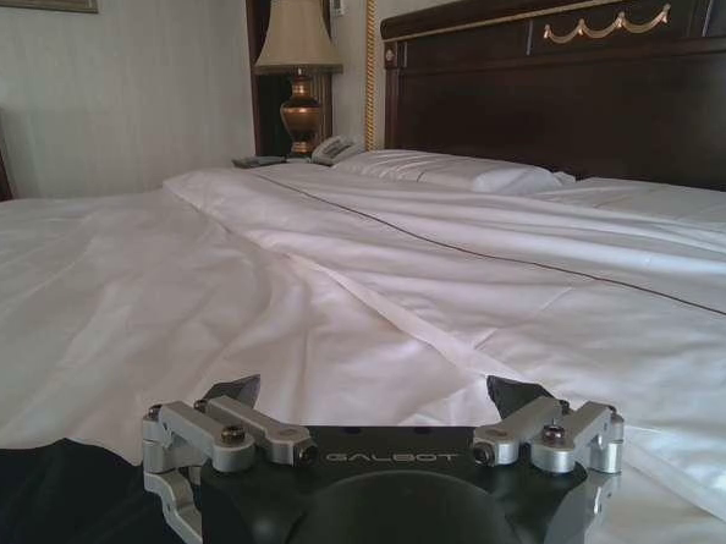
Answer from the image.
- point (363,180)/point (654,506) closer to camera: Point (654,506).
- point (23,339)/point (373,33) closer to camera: Point (23,339).
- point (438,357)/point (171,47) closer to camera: Point (438,357).
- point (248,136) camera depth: 347.0 centimetres.
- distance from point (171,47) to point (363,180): 254.2 centimetres.
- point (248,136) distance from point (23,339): 316.6 centimetres.
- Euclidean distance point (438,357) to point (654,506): 22.9 centimetres.
